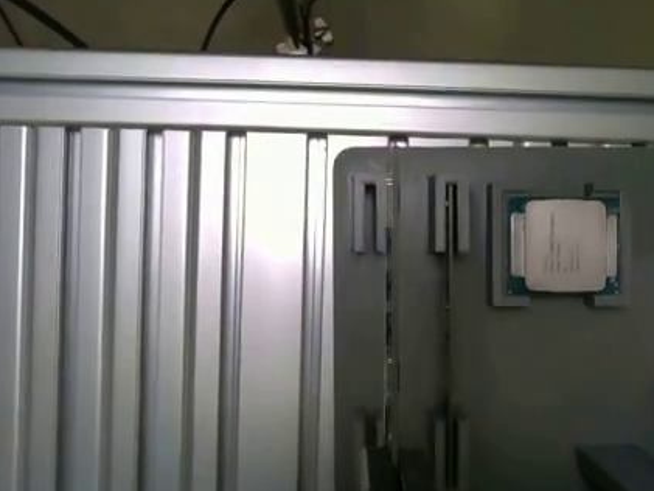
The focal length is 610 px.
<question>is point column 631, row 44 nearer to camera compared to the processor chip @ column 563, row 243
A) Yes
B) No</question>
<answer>B</answer>
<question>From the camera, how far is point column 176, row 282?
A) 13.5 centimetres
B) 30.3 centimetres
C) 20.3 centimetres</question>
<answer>B</answer>
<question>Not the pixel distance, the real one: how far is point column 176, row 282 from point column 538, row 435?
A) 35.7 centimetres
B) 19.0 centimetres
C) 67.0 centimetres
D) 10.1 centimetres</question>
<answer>B</answer>
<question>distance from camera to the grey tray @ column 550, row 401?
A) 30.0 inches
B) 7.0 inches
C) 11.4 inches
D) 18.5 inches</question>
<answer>C</answer>
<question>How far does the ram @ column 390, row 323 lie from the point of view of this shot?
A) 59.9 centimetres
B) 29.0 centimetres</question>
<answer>B</answer>
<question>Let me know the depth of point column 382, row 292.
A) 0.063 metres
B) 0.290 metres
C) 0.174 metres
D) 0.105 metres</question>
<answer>B</answer>
